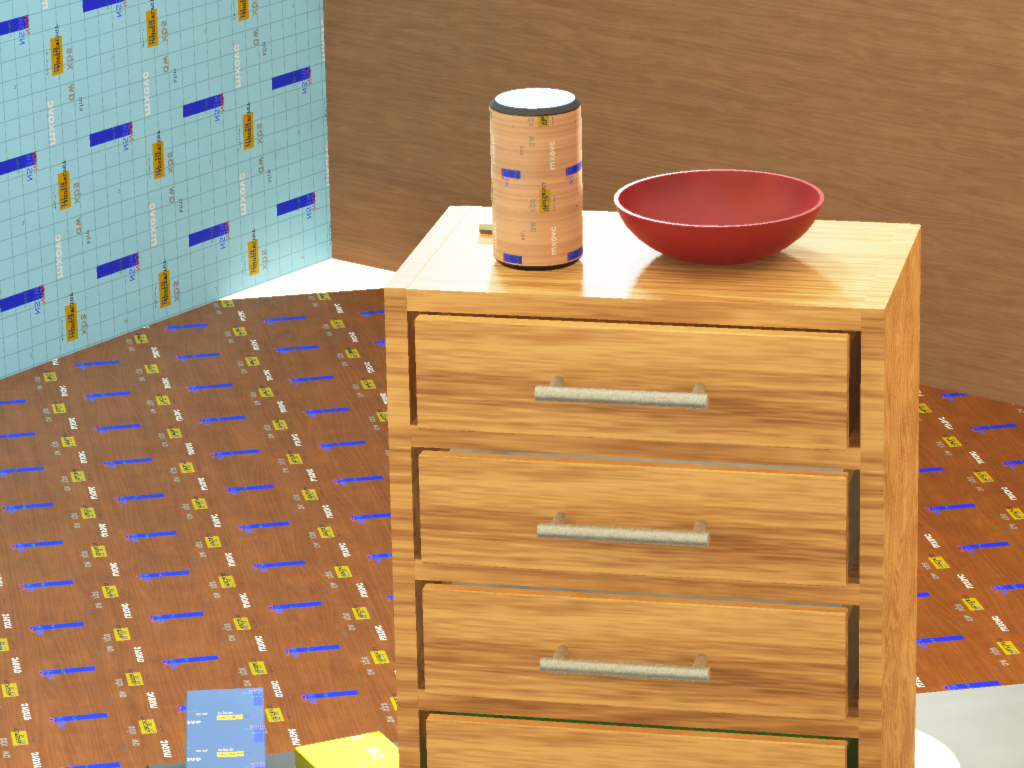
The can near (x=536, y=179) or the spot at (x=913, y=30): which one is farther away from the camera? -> the spot at (x=913, y=30)
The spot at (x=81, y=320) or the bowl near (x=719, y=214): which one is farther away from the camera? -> the spot at (x=81, y=320)
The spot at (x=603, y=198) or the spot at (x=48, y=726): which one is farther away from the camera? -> the spot at (x=603, y=198)
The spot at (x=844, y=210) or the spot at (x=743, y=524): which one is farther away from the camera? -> the spot at (x=844, y=210)
